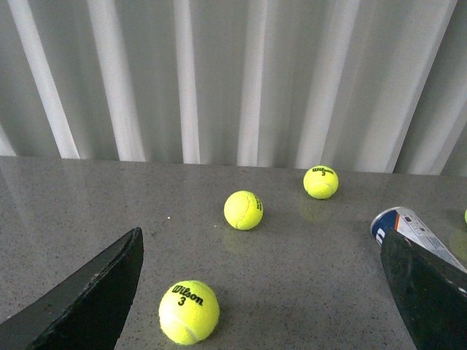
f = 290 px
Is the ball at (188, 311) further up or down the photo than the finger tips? down
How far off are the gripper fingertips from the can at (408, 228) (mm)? 372
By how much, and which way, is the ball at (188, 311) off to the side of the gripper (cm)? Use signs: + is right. -5.6
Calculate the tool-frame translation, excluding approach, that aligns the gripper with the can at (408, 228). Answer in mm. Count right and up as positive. [229, -184]
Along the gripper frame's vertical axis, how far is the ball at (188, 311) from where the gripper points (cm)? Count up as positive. -20.9
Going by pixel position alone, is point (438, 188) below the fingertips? no
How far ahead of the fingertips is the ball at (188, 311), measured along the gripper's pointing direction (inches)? 4.7
